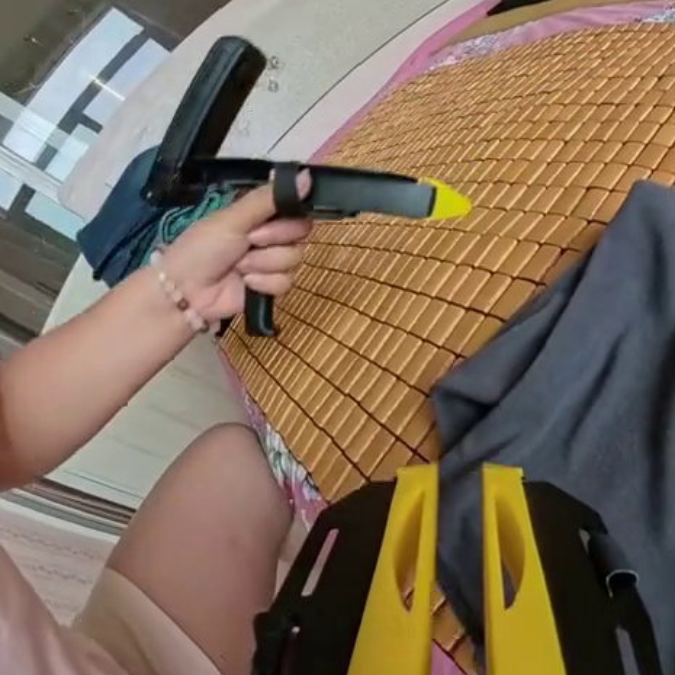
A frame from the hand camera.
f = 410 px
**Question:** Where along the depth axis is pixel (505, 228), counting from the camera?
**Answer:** roughly 325 millimetres

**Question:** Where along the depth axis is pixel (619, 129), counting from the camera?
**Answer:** roughly 305 millimetres

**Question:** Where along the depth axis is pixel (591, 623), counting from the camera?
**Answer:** roughly 49 millimetres

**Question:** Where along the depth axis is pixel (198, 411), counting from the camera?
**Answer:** roughly 1366 millimetres

